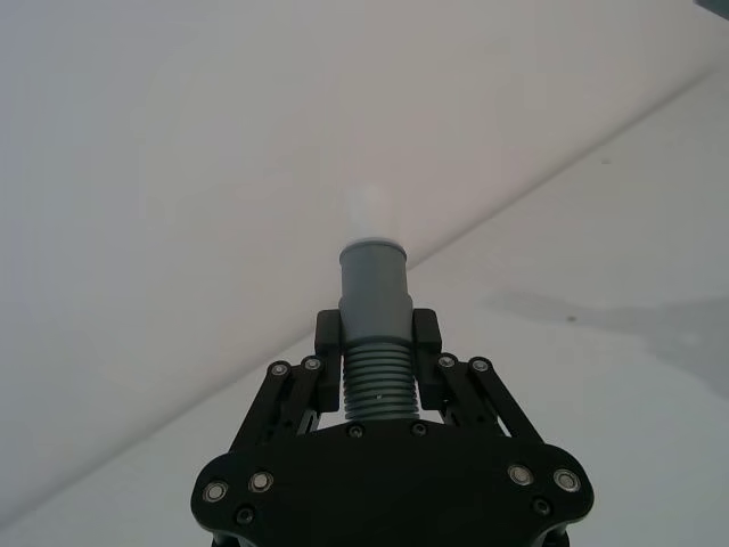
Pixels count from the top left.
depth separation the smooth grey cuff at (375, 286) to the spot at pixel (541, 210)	14 inches.
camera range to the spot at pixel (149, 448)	13 inches.
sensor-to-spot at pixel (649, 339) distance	12 inches.
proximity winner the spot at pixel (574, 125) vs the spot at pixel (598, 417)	The spot at pixel (598, 417).
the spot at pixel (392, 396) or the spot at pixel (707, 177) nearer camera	The spot at pixel (392, 396).
